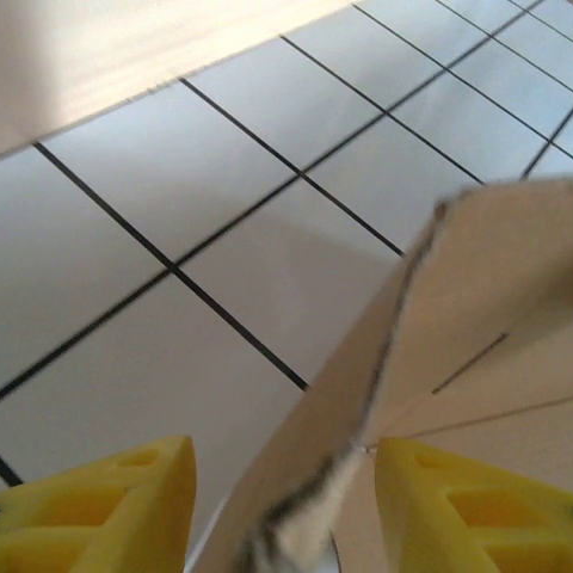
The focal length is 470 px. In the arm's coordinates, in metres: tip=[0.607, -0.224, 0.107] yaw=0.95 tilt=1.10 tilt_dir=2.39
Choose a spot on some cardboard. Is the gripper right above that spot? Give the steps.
Cardboard: at (493, 281)
Spot straight below the gripper: (221, 530)
Gap right in the image: about 0.032 m
Gap up in the image: about 0.027 m
Image right, in the arm's axes = (cos(yaw), sin(yaw)) = (cos(0.95), sin(0.95)) = (0.582, 0.813)
Image up, in the arm's axes = (-sin(yaw), cos(yaw)) = (-0.813, 0.582)
Move = gap right * image right + gap up * image up = 0.032 * (0.582, 0.813) + 0.027 * (-0.813, 0.582) = (-0.003, 0.042) m
Goal = tip + move = (0.607, -0.224) + (-0.003, 0.042) = (0.604, -0.182) m
Distance to move = sqrt((-0.003)^2 + 0.042^2) = 0.042 m
Lined up (within 0.02 m)? 0.042 >= 0.02, so no
